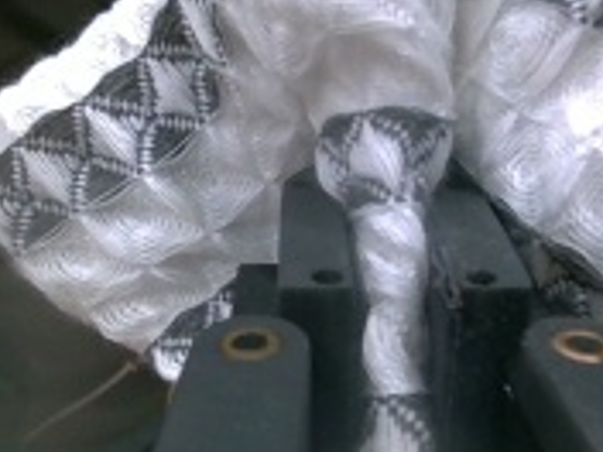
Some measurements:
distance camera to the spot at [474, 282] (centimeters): 7.8
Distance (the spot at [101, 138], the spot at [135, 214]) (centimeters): 1.1
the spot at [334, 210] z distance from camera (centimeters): 9.1
